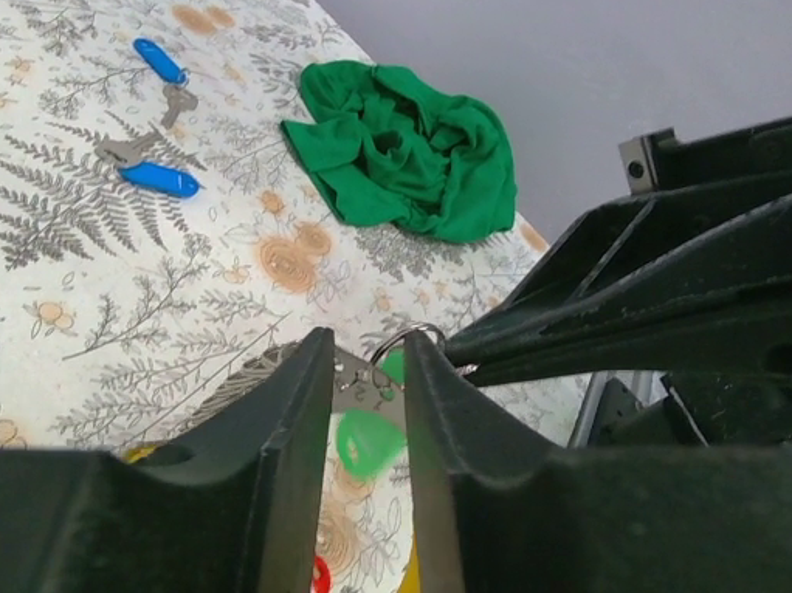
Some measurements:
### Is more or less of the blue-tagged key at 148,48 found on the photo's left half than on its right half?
more

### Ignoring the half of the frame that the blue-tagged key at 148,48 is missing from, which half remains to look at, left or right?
left

